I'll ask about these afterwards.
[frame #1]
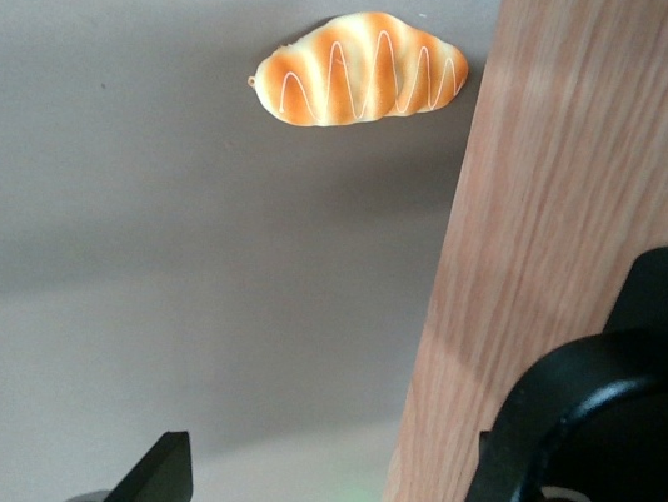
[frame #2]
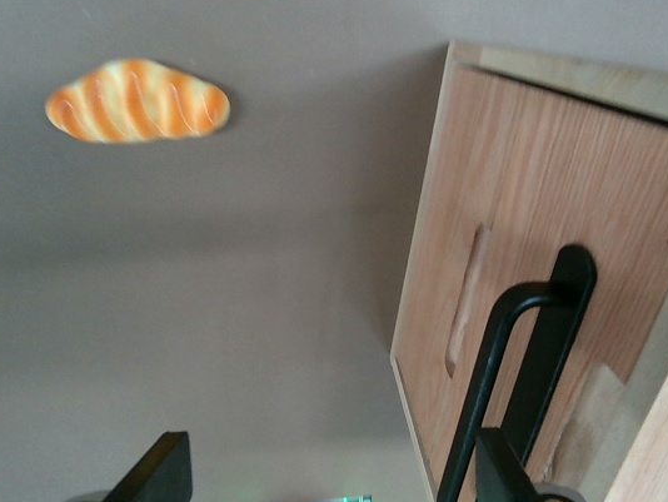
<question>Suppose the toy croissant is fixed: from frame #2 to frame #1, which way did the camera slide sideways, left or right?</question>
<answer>Left</answer>
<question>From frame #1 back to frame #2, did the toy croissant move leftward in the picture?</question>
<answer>Yes</answer>
